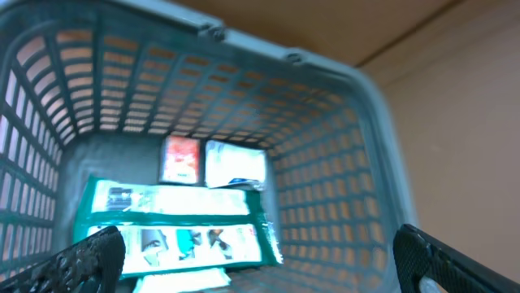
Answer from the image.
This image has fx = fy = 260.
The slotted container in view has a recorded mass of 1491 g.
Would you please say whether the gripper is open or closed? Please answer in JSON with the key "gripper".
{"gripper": "open"}
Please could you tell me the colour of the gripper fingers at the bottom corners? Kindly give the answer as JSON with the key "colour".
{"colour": "black"}
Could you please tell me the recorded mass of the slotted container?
The recorded mass of the slotted container is 1491 g.
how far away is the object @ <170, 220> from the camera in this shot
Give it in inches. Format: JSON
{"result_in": 14.9}
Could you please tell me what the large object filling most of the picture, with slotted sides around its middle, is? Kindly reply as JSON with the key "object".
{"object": "plastic basket"}
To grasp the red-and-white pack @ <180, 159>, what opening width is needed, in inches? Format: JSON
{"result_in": 2.4}
